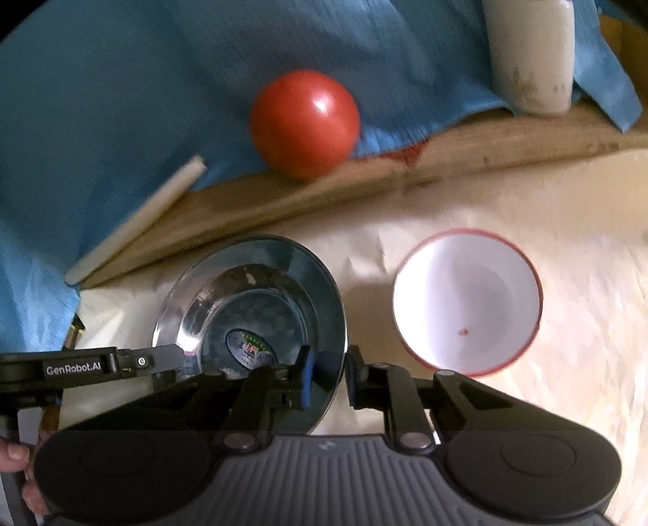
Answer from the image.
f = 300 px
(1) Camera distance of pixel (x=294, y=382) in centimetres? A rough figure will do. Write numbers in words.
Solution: Ten centimetres.
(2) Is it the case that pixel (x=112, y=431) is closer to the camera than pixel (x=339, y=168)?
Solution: Yes.
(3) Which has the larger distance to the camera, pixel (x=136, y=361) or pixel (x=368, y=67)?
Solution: Pixel (x=368, y=67).
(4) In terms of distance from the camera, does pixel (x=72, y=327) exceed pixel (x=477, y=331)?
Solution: Yes.
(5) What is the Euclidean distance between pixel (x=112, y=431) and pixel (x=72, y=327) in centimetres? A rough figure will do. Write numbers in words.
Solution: Forty-one centimetres.
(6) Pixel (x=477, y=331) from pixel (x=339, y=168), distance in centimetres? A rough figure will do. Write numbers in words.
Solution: Fourteen centimetres.
